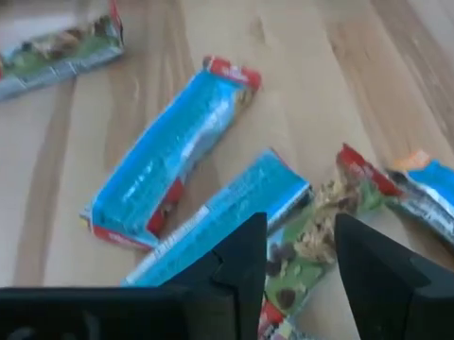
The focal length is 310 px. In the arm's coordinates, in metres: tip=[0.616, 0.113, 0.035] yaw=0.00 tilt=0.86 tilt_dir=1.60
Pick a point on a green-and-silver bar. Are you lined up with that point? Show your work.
Green-and-silver bar: pixel (323, 231)
Where the gripper would land if it went straight down: (299, 245)
Gap right in the image ≈ 0.011 m
Gap up in the image ≈ 0.006 m
Image right, in the arm's axes = (cos(yaw), sin(yaw)) = (cos(0.00), sin(0.00)) = (1.000, 0.000)
Image up, in the arm's axes = (-sin(yaw), cos(yaw)) = (0.000, 1.000)
Move = gap right * image right + gap up * image up = 0.011 * (1.000, 0.000) + 0.006 * (0.000, 1.000) = (0.011, 0.006) m
New position = tip + move = (0.616, 0.113) + (0.011, 0.006) = (0.627, 0.119) m
Distance to move = sqrt(0.011^2 + 0.006^2) = 0.013 m
Lined up (within 0.02 m)? 0.013 < 0.02, so yes
